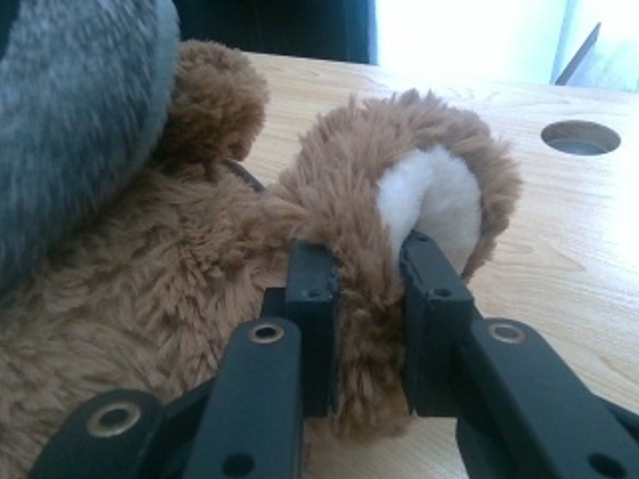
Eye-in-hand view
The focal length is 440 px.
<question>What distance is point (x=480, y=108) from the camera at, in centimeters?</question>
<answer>It's about 35.5 centimeters away.</answer>
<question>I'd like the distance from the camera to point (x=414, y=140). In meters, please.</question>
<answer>It's 0.107 meters away.</answer>
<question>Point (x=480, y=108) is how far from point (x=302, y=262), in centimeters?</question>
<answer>About 32.1 centimeters, straight-line.</answer>
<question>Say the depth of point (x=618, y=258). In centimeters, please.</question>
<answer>That's 21.7 centimeters.</answer>
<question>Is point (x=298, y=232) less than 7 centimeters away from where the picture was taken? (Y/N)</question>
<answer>N.</answer>
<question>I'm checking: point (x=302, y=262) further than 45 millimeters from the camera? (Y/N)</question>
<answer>Y.</answer>
